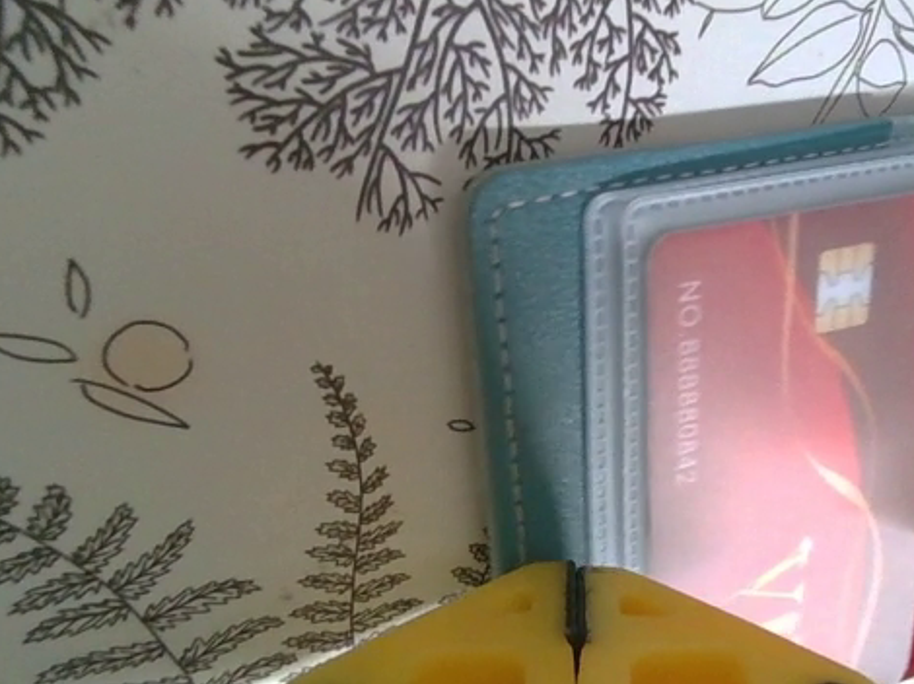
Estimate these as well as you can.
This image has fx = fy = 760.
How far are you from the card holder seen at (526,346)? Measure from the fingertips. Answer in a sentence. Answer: The card holder seen at (526,346) is located 3.4cm from the end effector's fingertips.
